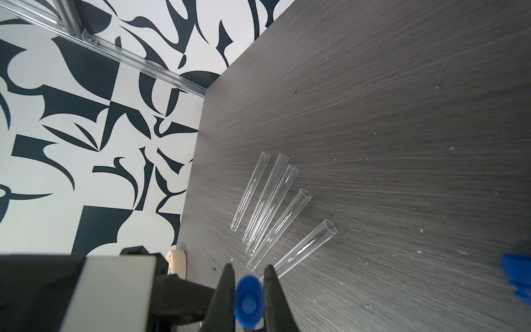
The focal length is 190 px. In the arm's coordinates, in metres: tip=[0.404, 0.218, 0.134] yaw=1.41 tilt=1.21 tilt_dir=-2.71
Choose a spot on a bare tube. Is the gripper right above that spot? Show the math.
Bare tube: pixel (283, 159)
Where the gripper would land: (374, 269)
Offset right in the image ~ -0.086 m
Offset up in the image ~ 0.126 m
Image right, in the arm's axes = (cos(yaw), sin(yaw)) = (cos(1.41), sin(1.41)) = (0.160, 0.987)
Image up, in the arm's axes = (-sin(yaw), cos(yaw)) = (-0.987, 0.160)
Move = offset right * image right + offset up * image up = -0.086 * (0.160, 0.987) + 0.126 * (-0.987, 0.160) = (-0.138, -0.065) m
Target = tip + move = (0.404, 0.218) + (-0.138, -0.065) = (0.266, 0.153) m
Length of the move = sqrt((-0.138)**2 + (-0.065)**2) = 0.153 m
Lined up (within 0.02 m)? 0.153 >= 0.02, so no
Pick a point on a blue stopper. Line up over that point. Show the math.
Blue stopper: pixel (249, 306)
Where the gripper would land: (374, 269)
Offset right in the image ~ 0.006 m, after correcting for the viewing angle (in raw pixels, the point is left of the landing spot)
Offset up in the image ~ -0.011 m
Image right, in the arm's axes = (cos(yaw), sin(yaw)) = (cos(1.41), sin(1.41)) = (0.160, 0.987)
Image up, in the arm's axes = (-sin(yaw), cos(yaw)) = (-0.987, 0.160)
Move = offset right * image right + offset up * image up = 0.006 * (0.160, 0.987) + (-0.011) * (-0.987, 0.160) = (0.012, 0.004) m
Target = tip + move = (0.404, 0.218) + (0.012, 0.004) = (0.416, 0.222) m
Length of the move = sqrt(0.012**2 + 0.004**2) = 0.013 m
Already lined up (within 0.02 m)? 0.013 < 0.02, so yes
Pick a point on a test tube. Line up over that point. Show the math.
Test tube: pixel (325, 231)
Where the gripper would land: (374, 269)
Offset right in the image ~ -0.039 m
Offset up in the image ~ 0.031 m
Image right, in the arm's axes = (cos(yaw), sin(yaw)) = (cos(1.41), sin(1.41)) = (0.160, 0.987)
Image up, in the arm's axes = (-sin(yaw), cos(yaw)) = (-0.987, 0.160)
Move = offset right * image right + offset up * image up = -0.039 * (0.160, 0.987) + 0.031 * (-0.987, 0.160) = (-0.037, -0.034) m
Target = tip + move = (0.404, 0.218) + (-0.037, -0.034) = (0.367, 0.184) m
Length of the move = sqrt((-0.037)**2 + (-0.034)**2) = 0.050 m
Already lined up (within 0.02 m)? 0.050 >= 0.02, so no
